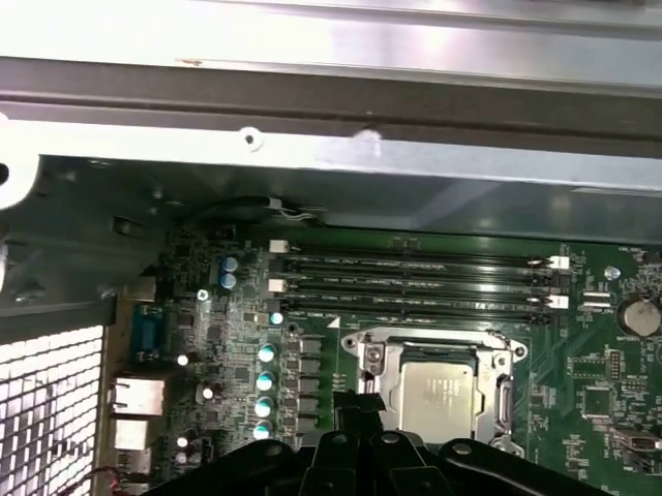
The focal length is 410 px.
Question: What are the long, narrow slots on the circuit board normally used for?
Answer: They are normally used for holding memory modules.

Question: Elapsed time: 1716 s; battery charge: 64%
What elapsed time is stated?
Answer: 1716 s

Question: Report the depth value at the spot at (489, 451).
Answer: It's roughly 10.5 cm from the lens.

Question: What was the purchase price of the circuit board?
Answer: The purchase price of the circuit board cannot be determined from the photo.

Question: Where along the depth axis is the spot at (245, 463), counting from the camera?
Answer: That's 9.8 cm.

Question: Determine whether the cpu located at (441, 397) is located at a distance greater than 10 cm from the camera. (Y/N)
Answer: Y

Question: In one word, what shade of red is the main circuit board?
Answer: Green

